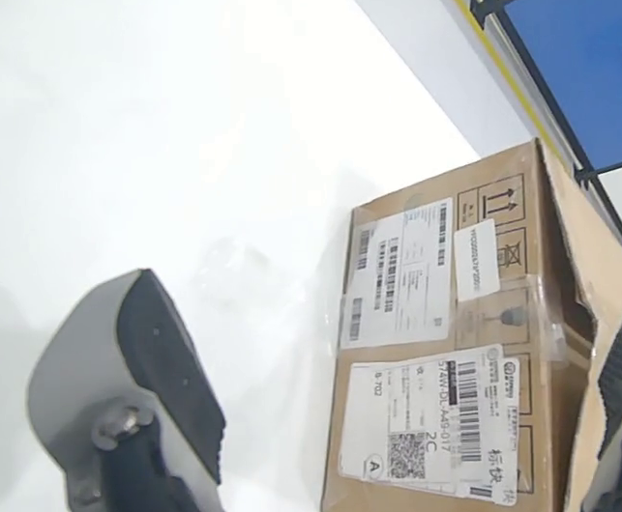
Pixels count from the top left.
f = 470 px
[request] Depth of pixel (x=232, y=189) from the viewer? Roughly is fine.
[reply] The distance from the camera to pixel (x=232, y=189) is 32 cm.
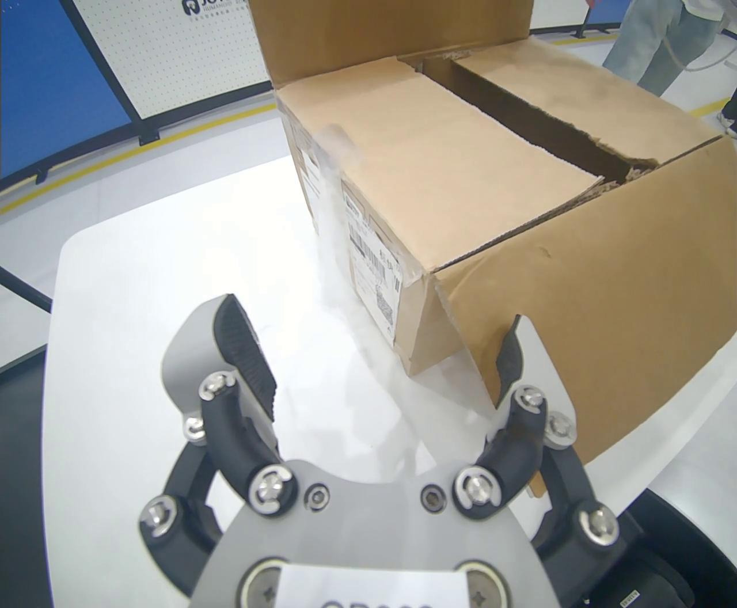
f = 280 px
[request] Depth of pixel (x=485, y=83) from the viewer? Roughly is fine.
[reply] The distance from the camera to pixel (x=485, y=83) is 25 cm.
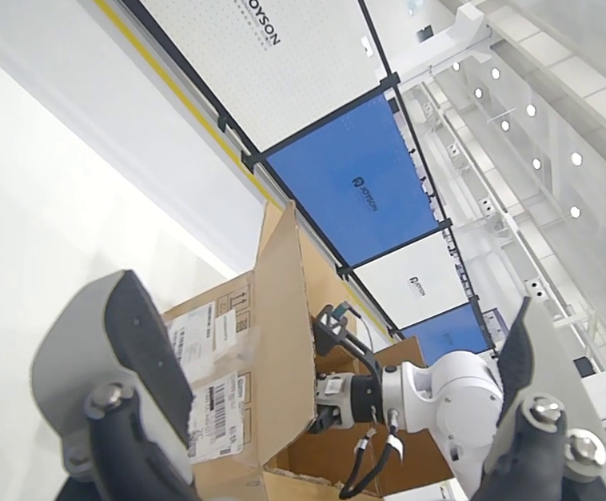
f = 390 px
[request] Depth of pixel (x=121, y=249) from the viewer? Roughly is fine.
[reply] The distance from the camera to pixel (x=121, y=249) is 53 cm.
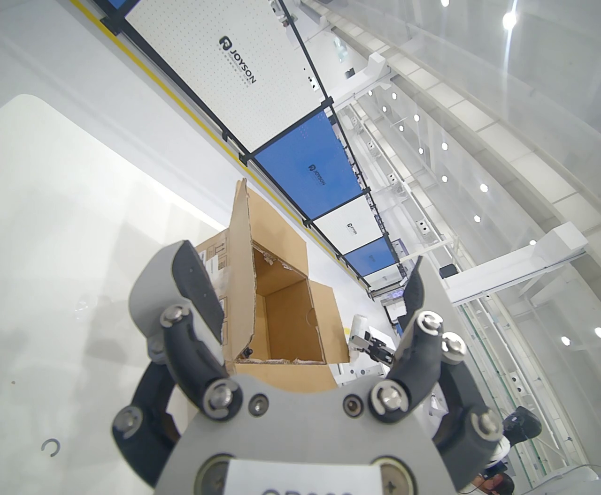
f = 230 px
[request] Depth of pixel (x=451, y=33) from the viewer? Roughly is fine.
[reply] The distance from the camera to pixel (x=451, y=33) is 412 cm.
